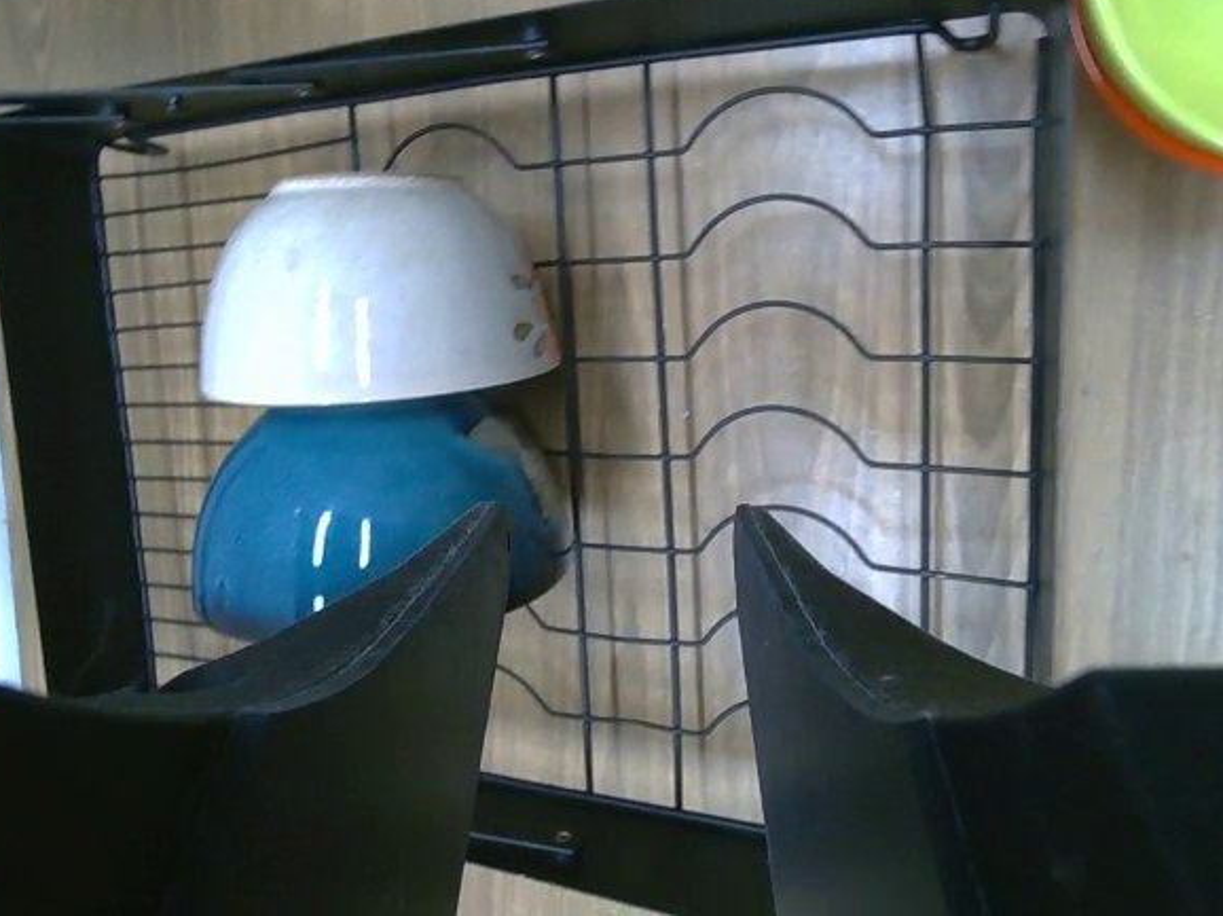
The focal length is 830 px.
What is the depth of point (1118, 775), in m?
0.03
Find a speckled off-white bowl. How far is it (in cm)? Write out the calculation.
Location: (364, 286)
Endpoints: (209, 296), (533, 279)
Apparent size = sqrt((533 - 209)^2 + (296 - 279)^2) = 324 px
Physical size: about 9.6 cm
Depth = focal length * physical size / apparent size = 830 * 9.6 / 324 = 24.6 cm
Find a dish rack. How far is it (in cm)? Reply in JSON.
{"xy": [779, 185], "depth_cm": 29.5}
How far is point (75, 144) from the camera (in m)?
0.37
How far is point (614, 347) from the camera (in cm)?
32.4
